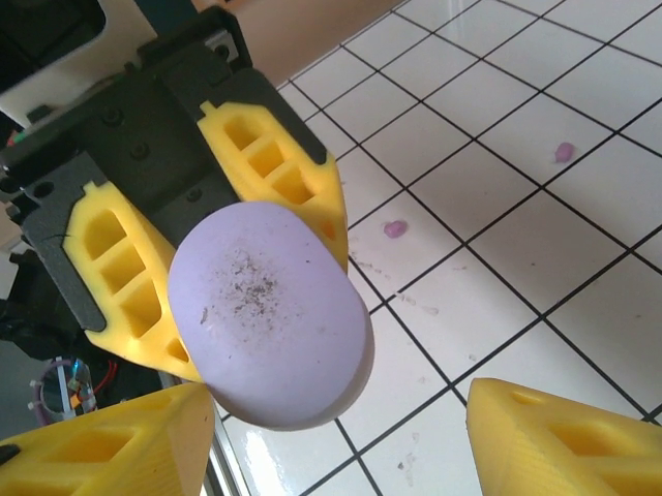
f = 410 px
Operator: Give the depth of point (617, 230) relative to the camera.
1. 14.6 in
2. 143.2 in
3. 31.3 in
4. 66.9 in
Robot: 1
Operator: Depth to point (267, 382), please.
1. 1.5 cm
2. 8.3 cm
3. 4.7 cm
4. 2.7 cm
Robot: 2
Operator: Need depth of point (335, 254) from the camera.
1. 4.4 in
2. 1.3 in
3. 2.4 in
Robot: 1
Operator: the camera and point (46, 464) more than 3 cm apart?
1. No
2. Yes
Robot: 2
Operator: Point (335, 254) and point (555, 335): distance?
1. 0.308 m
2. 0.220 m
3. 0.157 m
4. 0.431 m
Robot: 1
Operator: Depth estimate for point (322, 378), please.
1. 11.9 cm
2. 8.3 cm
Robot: 2
